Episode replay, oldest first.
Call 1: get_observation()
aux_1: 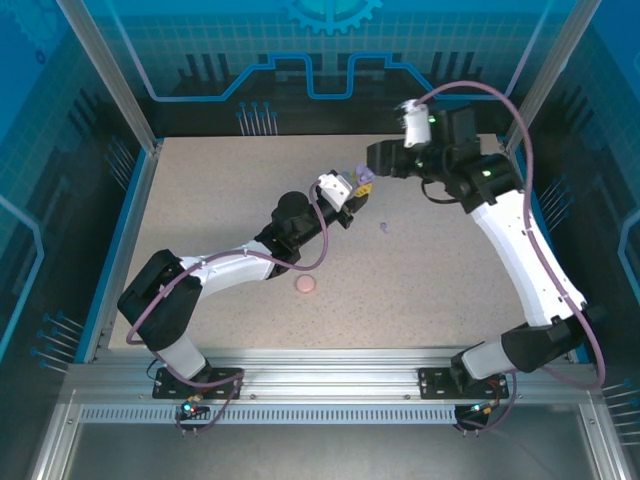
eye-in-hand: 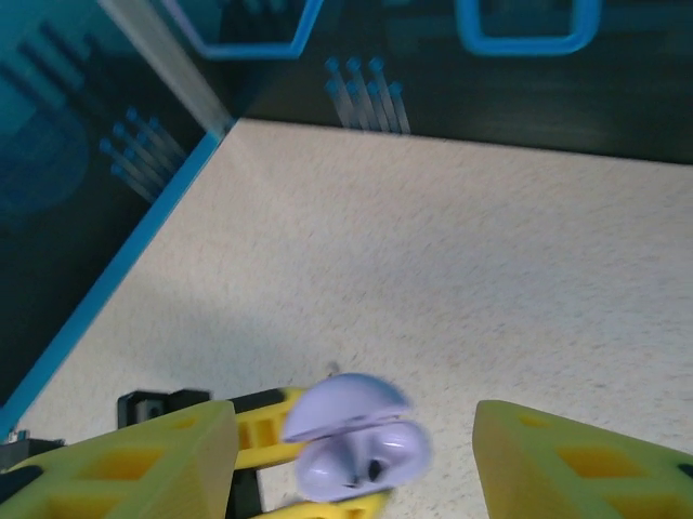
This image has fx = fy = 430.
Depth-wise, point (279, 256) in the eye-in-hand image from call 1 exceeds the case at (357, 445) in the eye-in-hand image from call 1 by 47.8 centimeters.
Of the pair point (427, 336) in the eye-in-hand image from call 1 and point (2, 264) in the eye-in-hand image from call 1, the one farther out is point (2, 264) in the eye-in-hand image from call 1.
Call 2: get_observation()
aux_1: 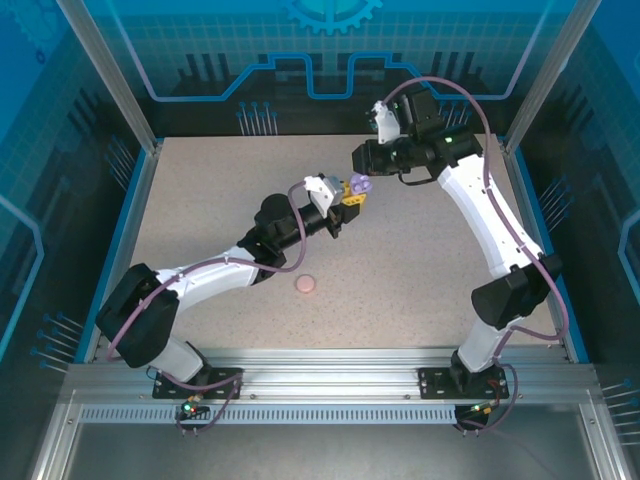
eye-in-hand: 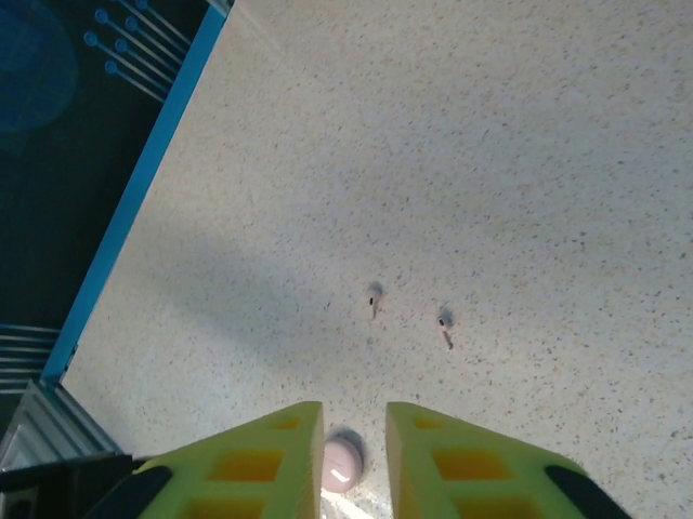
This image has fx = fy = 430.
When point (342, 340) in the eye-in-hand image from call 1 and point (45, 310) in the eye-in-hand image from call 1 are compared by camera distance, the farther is point (45, 310) in the eye-in-hand image from call 1.
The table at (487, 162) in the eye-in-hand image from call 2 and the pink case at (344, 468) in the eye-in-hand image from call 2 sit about 33.4 centimeters from each other.
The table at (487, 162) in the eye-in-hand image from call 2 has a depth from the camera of 42.0 centimeters.
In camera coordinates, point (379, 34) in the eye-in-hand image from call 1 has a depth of 53.4 centimeters.
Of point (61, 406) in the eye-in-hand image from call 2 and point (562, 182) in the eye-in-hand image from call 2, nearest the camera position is point (562, 182) in the eye-in-hand image from call 2.
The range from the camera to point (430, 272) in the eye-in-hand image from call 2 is 42.2 centimeters.
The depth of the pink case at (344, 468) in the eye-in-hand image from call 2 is 41.3 centimeters.
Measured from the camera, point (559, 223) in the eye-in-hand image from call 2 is 37.6 centimeters away.
